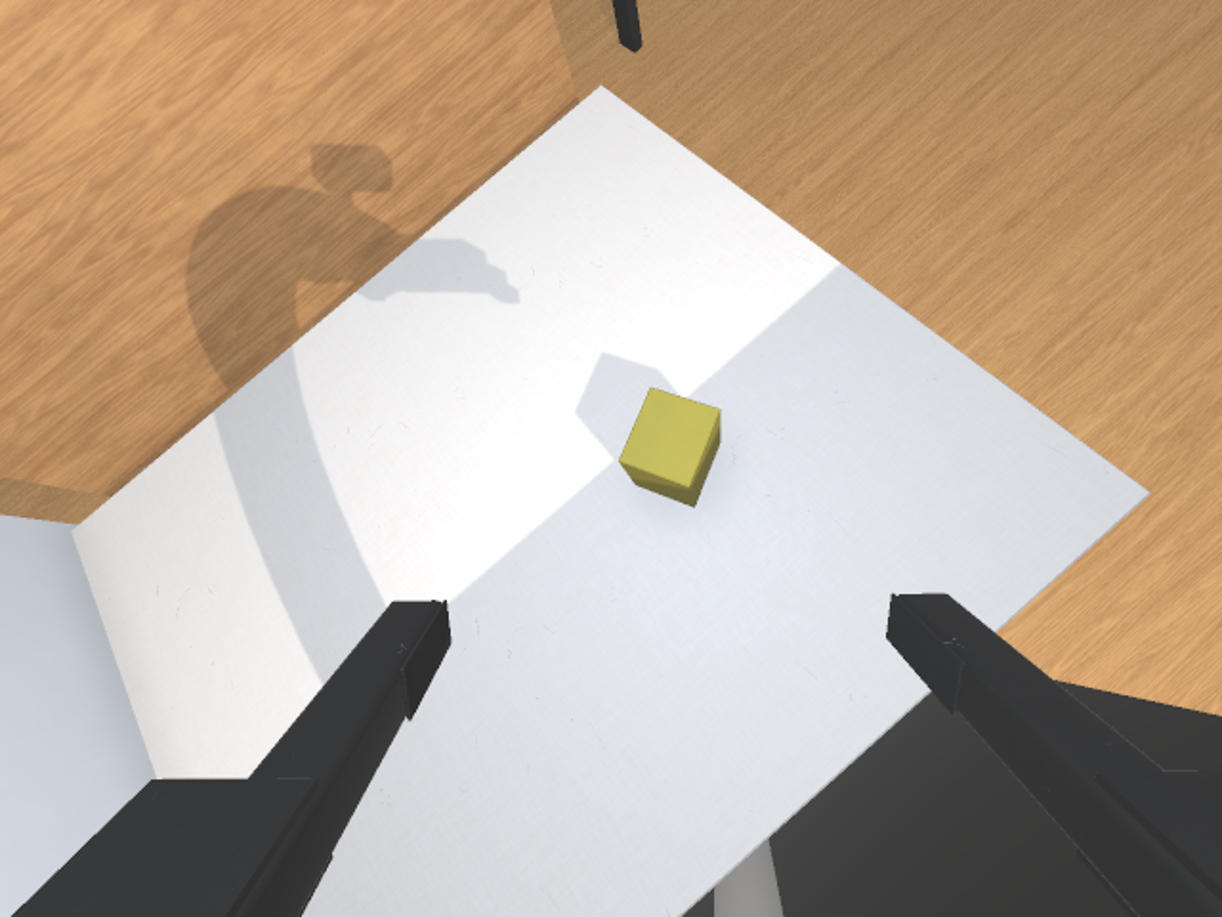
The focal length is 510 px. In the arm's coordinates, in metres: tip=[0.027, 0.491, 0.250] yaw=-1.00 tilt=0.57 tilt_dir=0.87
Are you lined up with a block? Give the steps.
Block: at (673, 446)
Where the gripper would land: (708, 611)
Gap right in the picture: about -0.015 m
Gap up in the picture: about 0.120 m
Picture right, in the arm's axes = (cos(yaw), sin(yaw)) = (cos(-1.00), sin(-1.00)) = (0.540, -0.841)
Picture up, in the arm's axes = (-sin(yaw), cos(yaw)) = (0.841, 0.540)
Move = gap right * picture right + gap up * picture up = -0.015 * (0.540, -0.841) + 0.120 * (0.841, 0.540) = (0.093, 0.077) m
New position = tip + move = (0.027, 0.491) + (0.093, 0.077) = (0.120, 0.568) m
Length of the move = sqrt(0.093^2 + 0.077^2) = 0.121 m
Lined up (within 0.02 m)? 0.121 >= 0.02, so no
